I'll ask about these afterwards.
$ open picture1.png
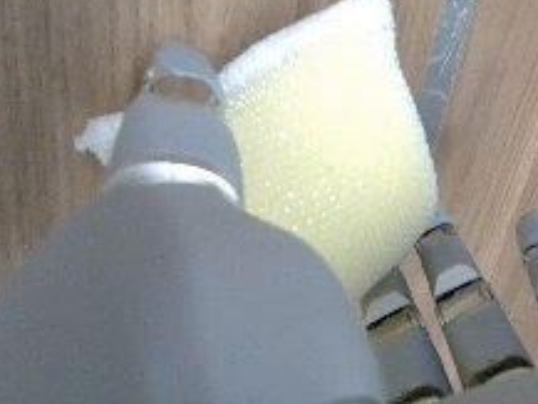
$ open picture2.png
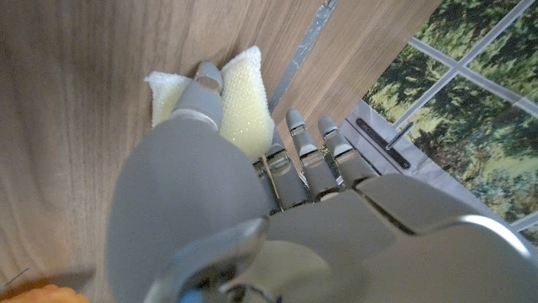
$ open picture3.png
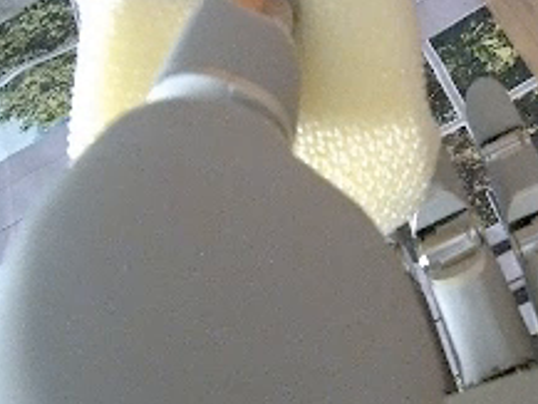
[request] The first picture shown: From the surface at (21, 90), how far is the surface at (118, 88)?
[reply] About 2.2 centimetres.
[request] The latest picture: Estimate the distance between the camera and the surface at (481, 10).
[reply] About 59.0 centimetres.
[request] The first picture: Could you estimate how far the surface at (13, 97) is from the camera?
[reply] About 15.9 centimetres.
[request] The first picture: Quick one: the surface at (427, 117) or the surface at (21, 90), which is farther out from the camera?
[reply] The surface at (427, 117).
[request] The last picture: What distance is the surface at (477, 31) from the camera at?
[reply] About 58.2 centimetres.
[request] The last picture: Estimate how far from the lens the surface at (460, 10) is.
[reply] About 60.2 centimetres.
